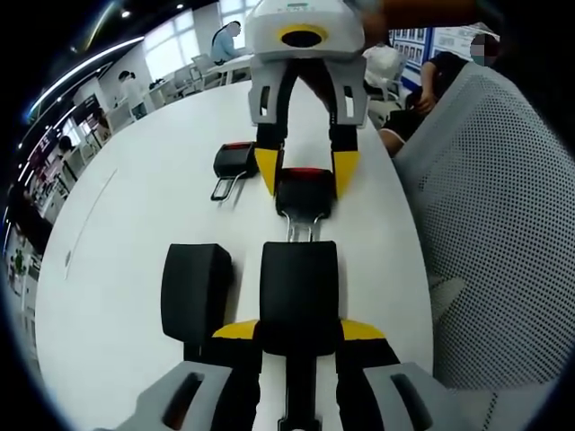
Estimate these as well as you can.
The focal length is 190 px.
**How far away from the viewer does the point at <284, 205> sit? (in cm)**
About 16.6 centimeters.

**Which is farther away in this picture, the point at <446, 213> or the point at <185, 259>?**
The point at <446, 213>.

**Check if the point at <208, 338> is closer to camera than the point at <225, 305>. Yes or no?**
Yes.

